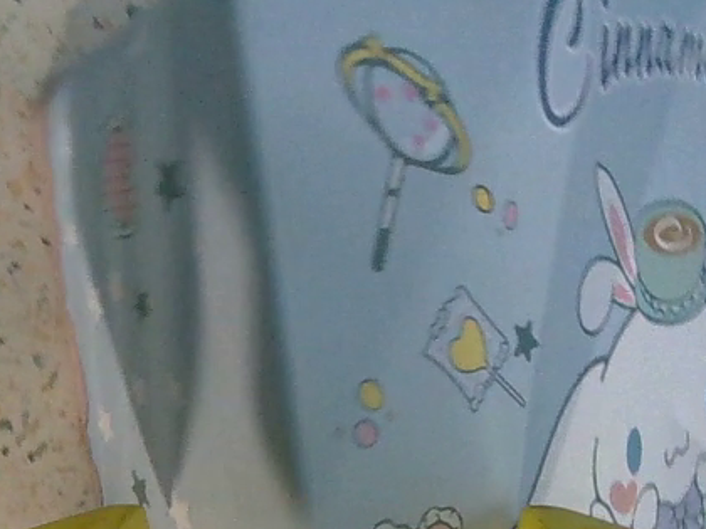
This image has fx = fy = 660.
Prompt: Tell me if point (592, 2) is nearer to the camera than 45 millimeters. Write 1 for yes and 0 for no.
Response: 0

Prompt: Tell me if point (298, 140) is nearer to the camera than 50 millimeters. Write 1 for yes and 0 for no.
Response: 0

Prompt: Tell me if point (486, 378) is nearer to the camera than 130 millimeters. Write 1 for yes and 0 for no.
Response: 1

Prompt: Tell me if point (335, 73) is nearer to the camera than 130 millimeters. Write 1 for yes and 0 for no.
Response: 1

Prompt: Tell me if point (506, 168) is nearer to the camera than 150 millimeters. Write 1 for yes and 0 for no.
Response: 1

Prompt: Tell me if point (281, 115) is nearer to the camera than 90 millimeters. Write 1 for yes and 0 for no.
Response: 1

